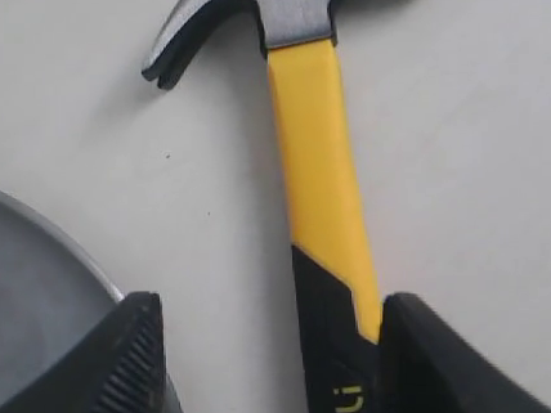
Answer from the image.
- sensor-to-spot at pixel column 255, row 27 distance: 23.7 cm.
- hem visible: Nope.
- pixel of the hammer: column 322, row 149
